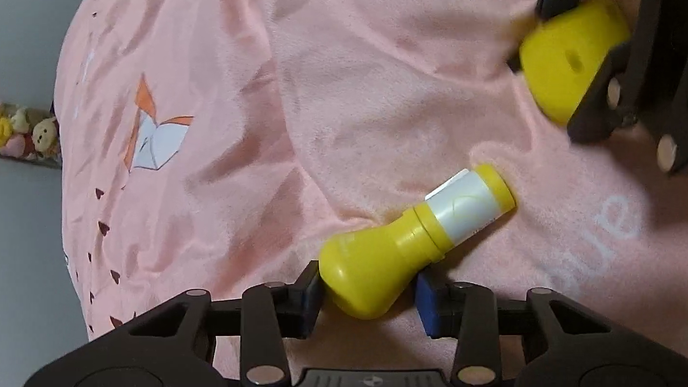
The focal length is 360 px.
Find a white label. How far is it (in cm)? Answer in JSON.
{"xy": [465, 207], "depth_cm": 12.6}
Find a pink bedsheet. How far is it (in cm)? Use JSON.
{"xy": [323, 56], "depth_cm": 16.6}
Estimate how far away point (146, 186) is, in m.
0.222
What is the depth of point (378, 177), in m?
0.161
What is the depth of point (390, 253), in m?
0.127
